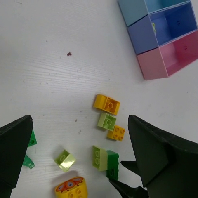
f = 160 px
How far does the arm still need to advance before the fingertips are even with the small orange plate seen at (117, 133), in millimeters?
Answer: 95
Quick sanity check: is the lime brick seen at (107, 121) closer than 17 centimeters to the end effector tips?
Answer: No
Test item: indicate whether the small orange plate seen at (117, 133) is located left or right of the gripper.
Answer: right
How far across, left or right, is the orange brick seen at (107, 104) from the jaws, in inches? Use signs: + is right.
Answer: 2.1
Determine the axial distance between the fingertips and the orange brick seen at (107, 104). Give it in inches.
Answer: 5.5
